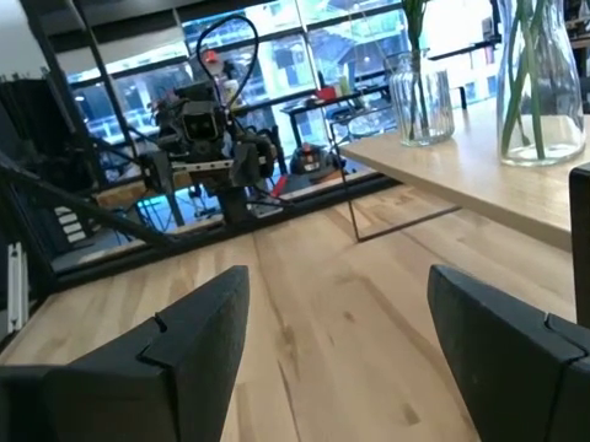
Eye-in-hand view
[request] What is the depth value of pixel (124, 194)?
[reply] 162.8 centimetres
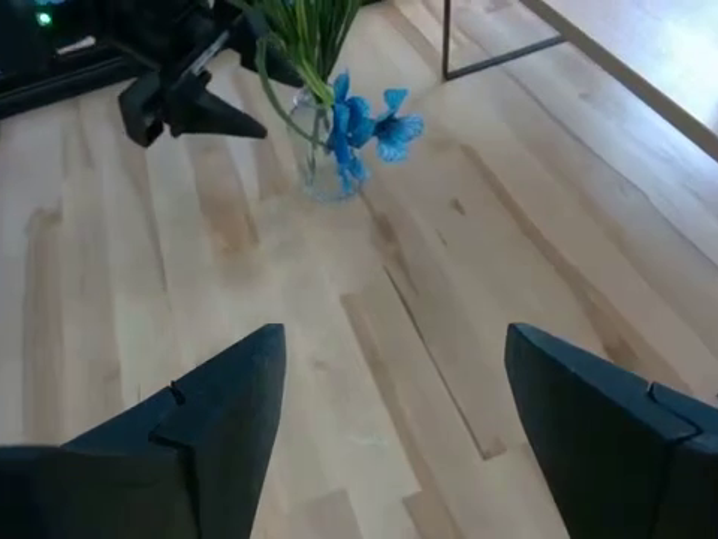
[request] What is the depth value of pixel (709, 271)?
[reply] 36.4 centimetres
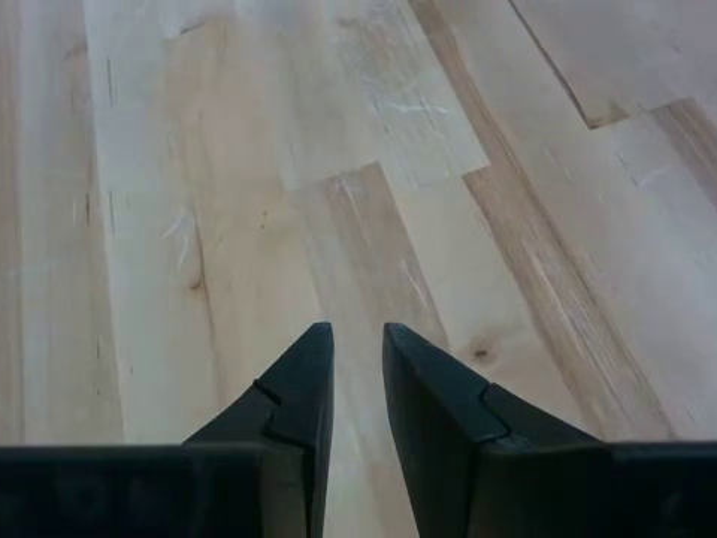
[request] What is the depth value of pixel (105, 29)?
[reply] 27.2 centimetres
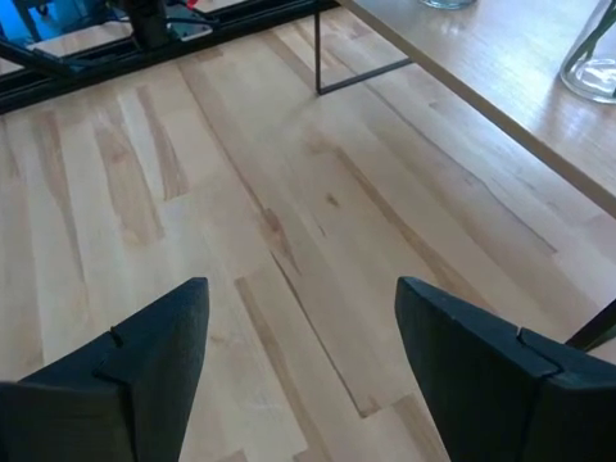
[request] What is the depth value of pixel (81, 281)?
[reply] 38.5 centimetres
